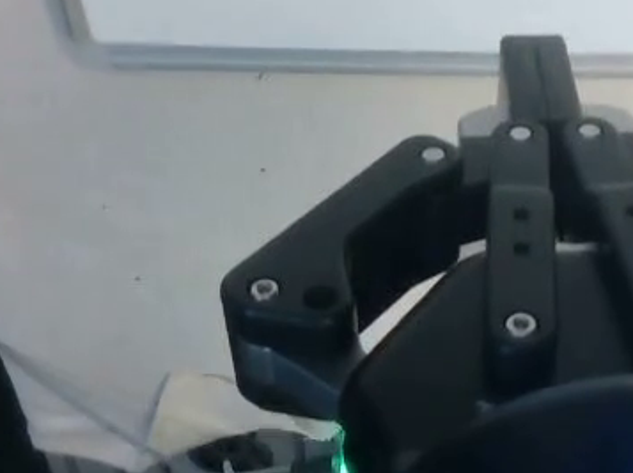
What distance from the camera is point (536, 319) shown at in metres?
0.136

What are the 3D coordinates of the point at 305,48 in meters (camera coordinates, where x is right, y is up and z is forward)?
(-0.006, 0.104, 0.600)

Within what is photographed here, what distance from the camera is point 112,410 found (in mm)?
888

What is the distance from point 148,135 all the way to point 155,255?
0.365 feet

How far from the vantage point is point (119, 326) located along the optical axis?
0.808 meters

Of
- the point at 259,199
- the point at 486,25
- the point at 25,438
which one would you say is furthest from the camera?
the point at 25,438

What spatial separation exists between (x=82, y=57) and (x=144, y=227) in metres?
0.141

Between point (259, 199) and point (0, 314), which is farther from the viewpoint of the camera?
point (0, 314)

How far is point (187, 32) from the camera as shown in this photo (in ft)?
1.974

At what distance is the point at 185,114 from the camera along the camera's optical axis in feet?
2.134

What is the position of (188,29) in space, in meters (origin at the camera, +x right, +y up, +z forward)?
(-0.070, 0.114, 0.601)

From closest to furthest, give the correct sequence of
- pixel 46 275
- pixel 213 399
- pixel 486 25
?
1. pixel 486 25
2. pixel 46 275
3. pixel 213 399

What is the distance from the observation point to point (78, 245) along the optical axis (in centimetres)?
74.7

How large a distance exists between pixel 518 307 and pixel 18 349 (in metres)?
0.748

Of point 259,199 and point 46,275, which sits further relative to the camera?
point 46,275

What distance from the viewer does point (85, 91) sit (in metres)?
0.644

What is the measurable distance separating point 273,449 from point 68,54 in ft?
1.351

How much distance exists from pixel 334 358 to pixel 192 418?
0.727 meters

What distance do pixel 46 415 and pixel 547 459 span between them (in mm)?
837

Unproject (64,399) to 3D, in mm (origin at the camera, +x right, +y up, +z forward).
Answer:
(-199, -130, 880)

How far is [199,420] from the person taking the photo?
86.9cm

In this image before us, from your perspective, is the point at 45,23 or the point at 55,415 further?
the point at 55,415

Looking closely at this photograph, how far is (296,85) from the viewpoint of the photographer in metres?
0.624
